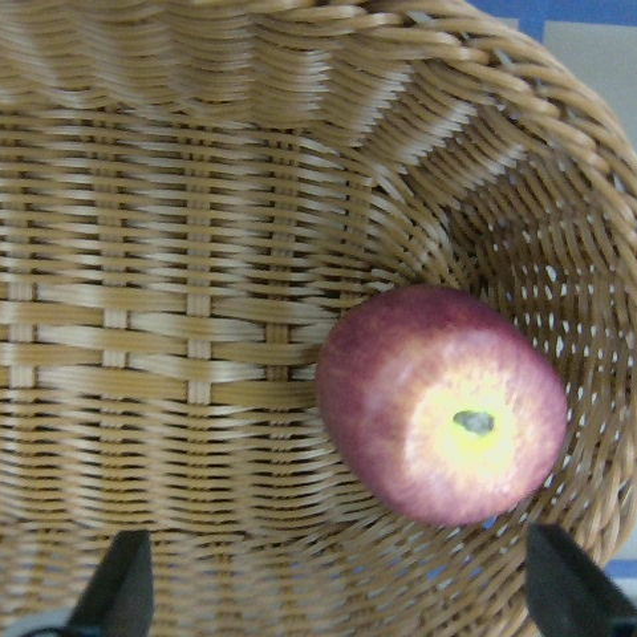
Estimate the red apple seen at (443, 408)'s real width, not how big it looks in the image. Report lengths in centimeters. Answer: 8.0
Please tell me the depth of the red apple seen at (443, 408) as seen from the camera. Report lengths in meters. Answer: 0.176
